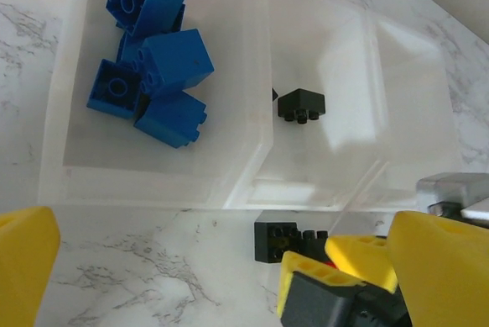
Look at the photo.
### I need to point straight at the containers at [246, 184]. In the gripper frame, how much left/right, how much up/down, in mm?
right 16 mm; down 78 mm

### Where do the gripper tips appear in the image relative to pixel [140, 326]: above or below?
above

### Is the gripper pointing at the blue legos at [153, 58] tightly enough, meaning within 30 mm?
nope

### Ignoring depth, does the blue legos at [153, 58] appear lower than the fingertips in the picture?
nope

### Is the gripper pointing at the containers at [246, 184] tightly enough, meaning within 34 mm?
nope

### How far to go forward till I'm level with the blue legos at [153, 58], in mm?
128 mm

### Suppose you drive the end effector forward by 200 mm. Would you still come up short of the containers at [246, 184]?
nope

